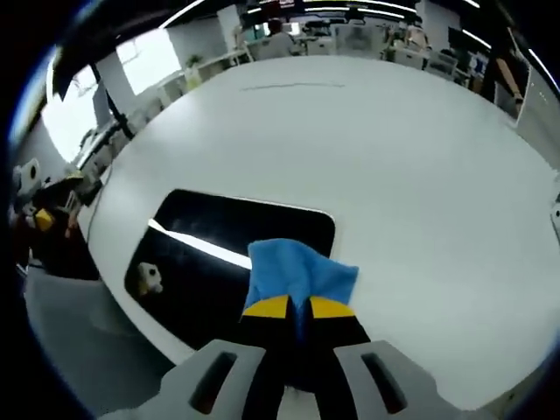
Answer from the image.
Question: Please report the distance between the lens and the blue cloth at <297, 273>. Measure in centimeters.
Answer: Roughly 11.1cm.

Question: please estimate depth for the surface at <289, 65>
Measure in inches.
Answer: Roughly 23.6in.

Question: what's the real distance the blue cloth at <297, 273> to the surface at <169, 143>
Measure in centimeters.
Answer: Roughly 40.7cm.

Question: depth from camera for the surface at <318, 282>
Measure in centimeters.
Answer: Roughly 10.7cm.

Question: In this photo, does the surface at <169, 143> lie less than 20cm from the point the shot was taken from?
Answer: No.

